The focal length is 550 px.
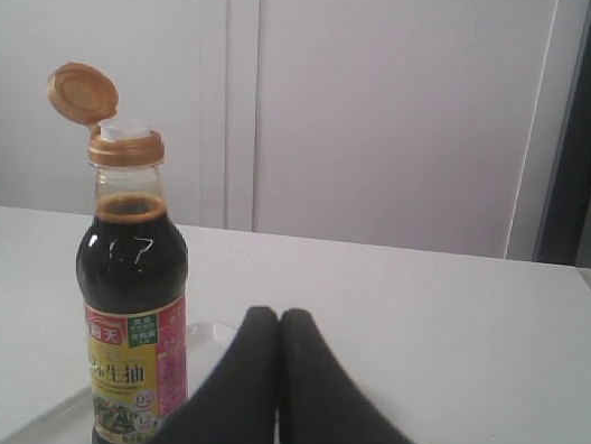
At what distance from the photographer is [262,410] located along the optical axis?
0.260 feet

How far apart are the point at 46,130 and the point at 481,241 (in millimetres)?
998

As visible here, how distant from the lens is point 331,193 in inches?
47.47

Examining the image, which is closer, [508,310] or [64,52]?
[508,310]

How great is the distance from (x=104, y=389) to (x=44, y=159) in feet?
3.494

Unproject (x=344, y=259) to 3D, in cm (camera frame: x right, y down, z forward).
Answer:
(6.4, 4.9, 72.9)

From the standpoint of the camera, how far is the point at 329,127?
1153 mm

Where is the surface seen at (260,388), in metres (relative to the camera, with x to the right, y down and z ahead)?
(-0.005, 0.025, 0.085)

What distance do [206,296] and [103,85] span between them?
33.4 centimetres

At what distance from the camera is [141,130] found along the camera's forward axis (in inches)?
12.12

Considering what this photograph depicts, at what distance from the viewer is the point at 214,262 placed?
0.698m

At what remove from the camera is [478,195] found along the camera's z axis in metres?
1.160

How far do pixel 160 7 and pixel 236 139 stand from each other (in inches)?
12.17

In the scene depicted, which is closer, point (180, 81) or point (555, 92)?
point (555, 92)

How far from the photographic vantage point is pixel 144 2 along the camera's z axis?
1.113 m

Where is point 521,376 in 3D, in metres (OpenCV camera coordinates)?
(0.203, 0.139, 0.515)

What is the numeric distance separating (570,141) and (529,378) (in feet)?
2.268

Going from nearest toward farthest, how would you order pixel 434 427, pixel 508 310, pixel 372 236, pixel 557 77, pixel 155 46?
pixel 434 427, pixel 508 310, pixel 557 77, pixel 155 46, pixel 372 236

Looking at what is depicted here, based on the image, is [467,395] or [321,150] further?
[321,150]

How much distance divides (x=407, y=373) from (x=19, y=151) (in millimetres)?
1108

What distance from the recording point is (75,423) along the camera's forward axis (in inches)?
16.69

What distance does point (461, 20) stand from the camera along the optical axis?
1.044m

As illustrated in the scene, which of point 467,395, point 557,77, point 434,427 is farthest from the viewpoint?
point 557,77
